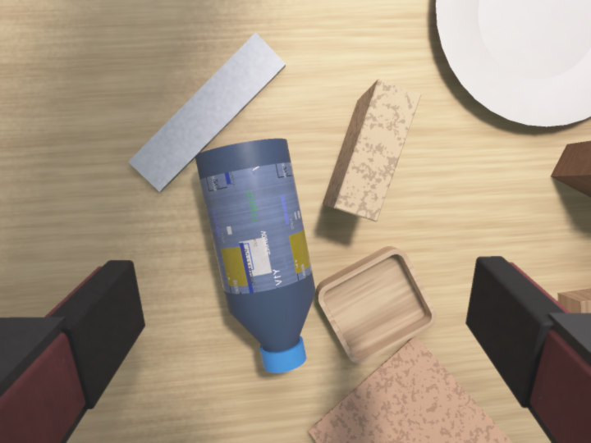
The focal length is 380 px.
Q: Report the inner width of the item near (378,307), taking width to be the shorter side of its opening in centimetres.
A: 5.8 cm.
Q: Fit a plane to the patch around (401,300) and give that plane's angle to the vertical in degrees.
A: 90°.
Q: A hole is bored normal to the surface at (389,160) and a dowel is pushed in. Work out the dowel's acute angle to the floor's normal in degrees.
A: 0°.
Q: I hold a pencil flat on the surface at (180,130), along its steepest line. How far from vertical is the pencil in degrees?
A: 90°.
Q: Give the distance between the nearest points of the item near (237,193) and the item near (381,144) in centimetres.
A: 1.8 cm.
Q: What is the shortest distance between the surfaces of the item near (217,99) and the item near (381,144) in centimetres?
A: 5.7 cm.
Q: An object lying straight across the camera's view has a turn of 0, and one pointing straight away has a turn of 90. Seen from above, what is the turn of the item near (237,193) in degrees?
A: 79°.
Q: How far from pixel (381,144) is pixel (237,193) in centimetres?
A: 8.9 cm.
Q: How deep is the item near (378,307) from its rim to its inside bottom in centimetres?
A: 1.2 cm.
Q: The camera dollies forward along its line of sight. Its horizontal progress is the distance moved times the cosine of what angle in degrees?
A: 84°.
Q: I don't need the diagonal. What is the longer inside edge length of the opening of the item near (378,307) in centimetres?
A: 6.5 cm.
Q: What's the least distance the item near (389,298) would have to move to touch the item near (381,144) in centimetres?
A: 3.1 cm.
